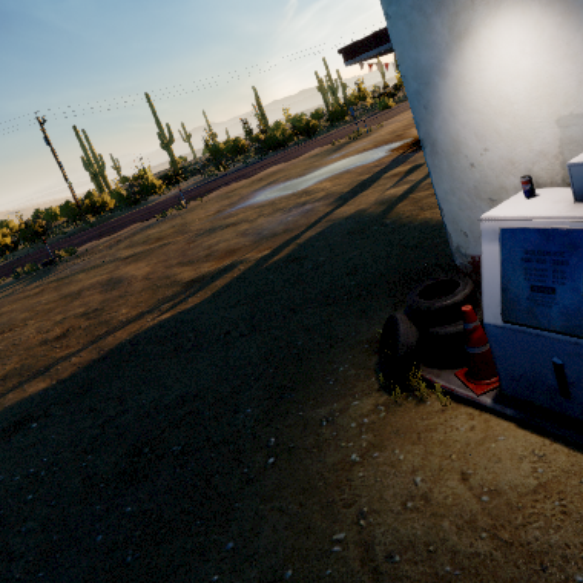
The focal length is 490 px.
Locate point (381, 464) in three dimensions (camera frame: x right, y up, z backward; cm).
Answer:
(75, -137, -418)

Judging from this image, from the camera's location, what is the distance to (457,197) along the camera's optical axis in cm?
465

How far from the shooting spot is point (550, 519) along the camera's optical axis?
125 inches

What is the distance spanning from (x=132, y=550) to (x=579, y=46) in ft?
17.7

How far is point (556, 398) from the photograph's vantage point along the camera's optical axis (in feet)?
11.9

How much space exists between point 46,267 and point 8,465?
1740 centimetres

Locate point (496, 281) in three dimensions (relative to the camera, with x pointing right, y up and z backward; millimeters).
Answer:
(1586, 93, -3704)

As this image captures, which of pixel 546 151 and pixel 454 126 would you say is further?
pixel 454 126

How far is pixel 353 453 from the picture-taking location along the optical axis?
445 cm

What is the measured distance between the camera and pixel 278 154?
37171mm

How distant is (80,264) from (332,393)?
57.5 feet

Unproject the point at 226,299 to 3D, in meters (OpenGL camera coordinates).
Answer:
(-1.26, -0.10, -9.94)

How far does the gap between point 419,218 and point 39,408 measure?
7737 millimetres

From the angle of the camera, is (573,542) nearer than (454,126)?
Yes

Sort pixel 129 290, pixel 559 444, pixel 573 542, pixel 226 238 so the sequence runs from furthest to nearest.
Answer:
1. pixel 226 238
2. pixel 129 290
3. pixel 559 444
4. pixel 573 542

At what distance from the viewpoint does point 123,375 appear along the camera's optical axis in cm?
845

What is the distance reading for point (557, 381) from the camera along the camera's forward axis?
3.53 m

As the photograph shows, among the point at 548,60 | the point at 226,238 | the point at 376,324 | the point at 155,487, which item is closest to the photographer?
the point at 548,60

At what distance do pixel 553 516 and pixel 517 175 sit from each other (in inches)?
99.6

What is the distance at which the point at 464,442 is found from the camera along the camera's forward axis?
157 inches

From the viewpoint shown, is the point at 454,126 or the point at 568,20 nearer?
the point at 568,20

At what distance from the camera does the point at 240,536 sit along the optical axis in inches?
169

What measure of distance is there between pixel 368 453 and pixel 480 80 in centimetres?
330
